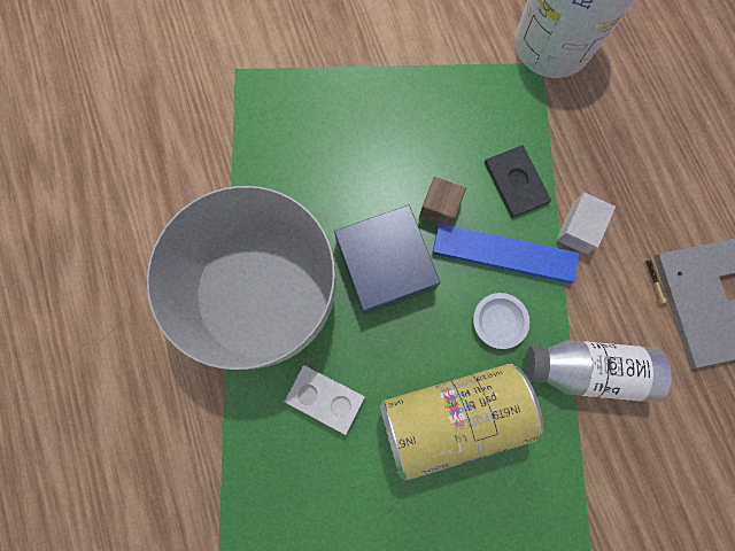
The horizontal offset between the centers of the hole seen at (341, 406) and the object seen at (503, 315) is 165 mm.
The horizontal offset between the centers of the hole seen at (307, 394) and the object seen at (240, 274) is 104 mm.
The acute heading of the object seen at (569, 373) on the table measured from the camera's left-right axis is 5 deg.
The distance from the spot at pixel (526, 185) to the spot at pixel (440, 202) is 95 mm.
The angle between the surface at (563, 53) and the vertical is 2 deg.
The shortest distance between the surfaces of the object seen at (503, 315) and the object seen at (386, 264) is 40 mm.
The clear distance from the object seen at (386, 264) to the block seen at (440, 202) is 11 mm.
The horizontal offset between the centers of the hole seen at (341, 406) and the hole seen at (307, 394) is 31 mm.
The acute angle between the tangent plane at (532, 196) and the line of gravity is 90 deg.
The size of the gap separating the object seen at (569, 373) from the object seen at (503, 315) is 9 mm.
